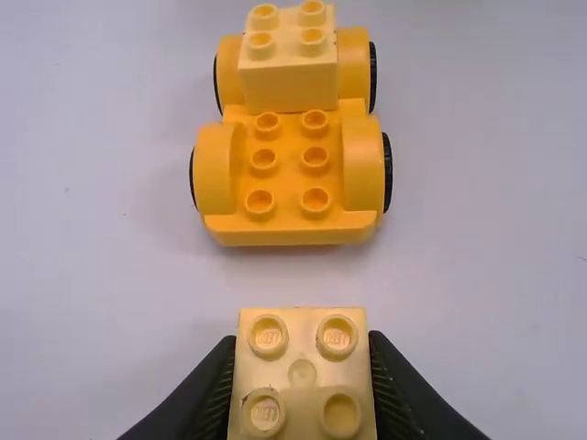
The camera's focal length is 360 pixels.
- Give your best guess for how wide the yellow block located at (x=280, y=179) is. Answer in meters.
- Approx. 0.055 m.
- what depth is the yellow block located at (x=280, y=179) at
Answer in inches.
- Approx. 4.3 in.
